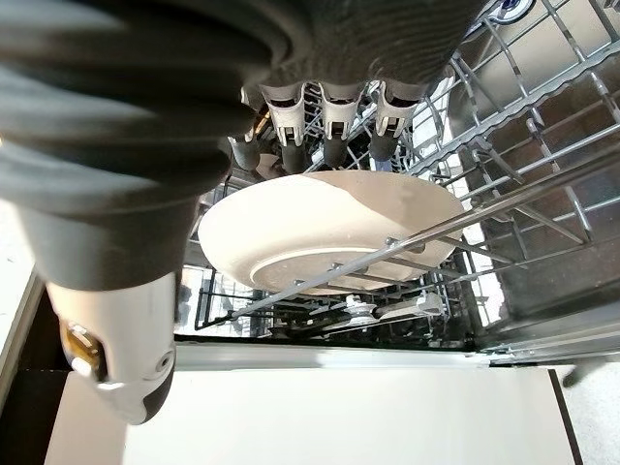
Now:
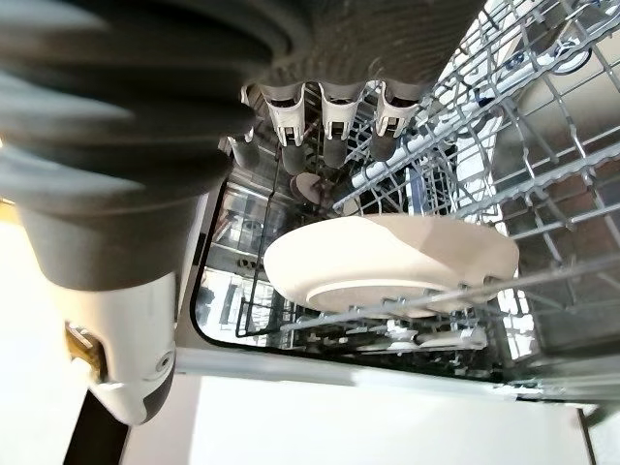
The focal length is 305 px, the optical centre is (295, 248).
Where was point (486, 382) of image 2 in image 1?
[459, 351]
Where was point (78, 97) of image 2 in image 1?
on the gripper
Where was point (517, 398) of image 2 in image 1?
[490, 365]
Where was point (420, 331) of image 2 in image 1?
[379, 304]
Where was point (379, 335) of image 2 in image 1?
[340, 313]
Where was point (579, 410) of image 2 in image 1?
[551, 371]
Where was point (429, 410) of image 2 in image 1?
[397, 384]
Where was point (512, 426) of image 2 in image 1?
[485, 393]
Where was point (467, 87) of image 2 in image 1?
hidden
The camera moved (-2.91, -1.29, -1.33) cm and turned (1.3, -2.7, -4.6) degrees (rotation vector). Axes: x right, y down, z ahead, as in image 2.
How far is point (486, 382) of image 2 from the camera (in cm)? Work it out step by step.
In image 1: (459, 351)
Lens distortion: small
Without the rotation = (459, 351) rotated by (-1.3, 2.7, 4.6) degrees = (470, 376)
Disparity in x = 470 - 486 = -16 px
Pixels from centre = 470 - 295 = 175 px
Depth = (focal length × move right - pixels from centre × move ahead) / disparity = (305 × (-2.91) - 175 × (-1.33)) / (-16) = (-887.55 - (-232.75)) / (-16) = -654.8 / (-16) = 40.9 cm
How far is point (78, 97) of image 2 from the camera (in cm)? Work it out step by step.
In image 1: it moves with the camera, so can't triangulate
Depth ≈ 4.4 cm
